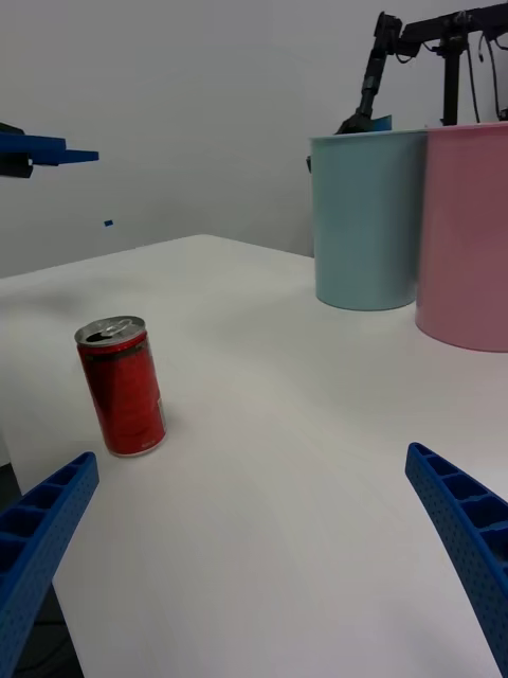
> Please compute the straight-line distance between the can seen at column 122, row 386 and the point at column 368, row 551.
Roughly 19.7 cm.
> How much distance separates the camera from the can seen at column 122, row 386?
Somewhere near 30.5 cm.
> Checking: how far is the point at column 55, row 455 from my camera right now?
Maybe 34.5 cm.
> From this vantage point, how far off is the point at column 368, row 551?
Roughly 24.2 cm.
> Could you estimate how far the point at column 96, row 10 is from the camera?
Close to 127.2 cm.
